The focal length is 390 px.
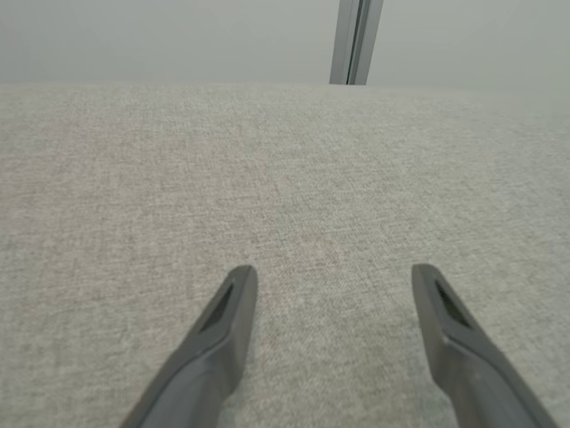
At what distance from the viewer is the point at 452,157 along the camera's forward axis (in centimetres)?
19.7

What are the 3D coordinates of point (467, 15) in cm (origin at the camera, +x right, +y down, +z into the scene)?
(28.4, -31.3, 59.9)

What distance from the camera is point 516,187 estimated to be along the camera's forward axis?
6.93 inches

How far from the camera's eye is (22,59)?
0.519m

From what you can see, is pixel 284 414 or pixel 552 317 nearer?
pixel 284 414

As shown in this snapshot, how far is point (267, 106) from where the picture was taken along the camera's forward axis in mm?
243

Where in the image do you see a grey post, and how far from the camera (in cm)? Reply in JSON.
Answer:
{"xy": [360, 17], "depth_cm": 57.9}

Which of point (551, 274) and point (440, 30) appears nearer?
point (551, 274)

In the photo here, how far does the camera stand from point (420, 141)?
8.32 inches

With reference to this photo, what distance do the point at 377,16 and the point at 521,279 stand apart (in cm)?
55.6

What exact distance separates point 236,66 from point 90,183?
455mm

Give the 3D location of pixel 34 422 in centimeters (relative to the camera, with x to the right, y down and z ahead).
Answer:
(-5.4, 4.5, 8.8)

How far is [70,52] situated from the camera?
1.723 ft

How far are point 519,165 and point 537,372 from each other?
132 millimetres

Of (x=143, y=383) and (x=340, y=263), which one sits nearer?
(x=143, y=383)

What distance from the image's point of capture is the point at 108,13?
0.509 m

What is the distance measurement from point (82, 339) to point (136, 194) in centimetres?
6.5

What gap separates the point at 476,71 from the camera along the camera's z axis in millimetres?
660
